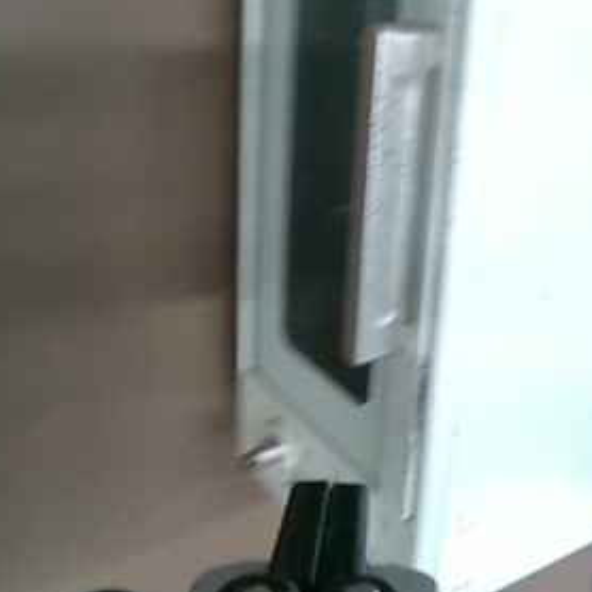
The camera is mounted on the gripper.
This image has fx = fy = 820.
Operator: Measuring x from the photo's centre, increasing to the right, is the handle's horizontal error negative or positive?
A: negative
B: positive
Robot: B
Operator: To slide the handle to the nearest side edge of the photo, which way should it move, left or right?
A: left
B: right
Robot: B
